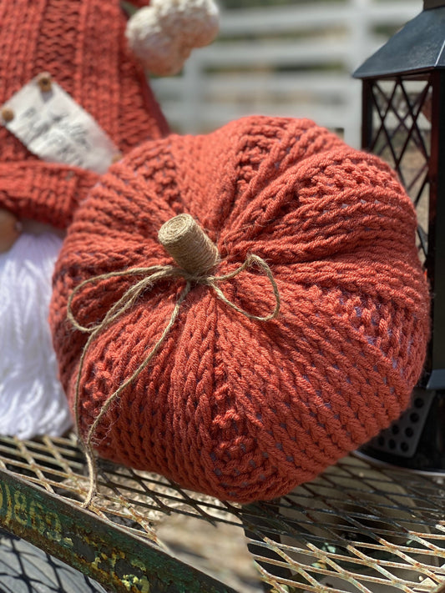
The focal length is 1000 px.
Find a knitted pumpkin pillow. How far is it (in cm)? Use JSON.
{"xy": [245, 310], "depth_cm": 65.0}
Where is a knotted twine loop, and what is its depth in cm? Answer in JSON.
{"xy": [187, 269], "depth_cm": 66.4}
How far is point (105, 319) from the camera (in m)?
0.675
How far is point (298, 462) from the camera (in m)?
0.645
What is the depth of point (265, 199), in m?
0.667
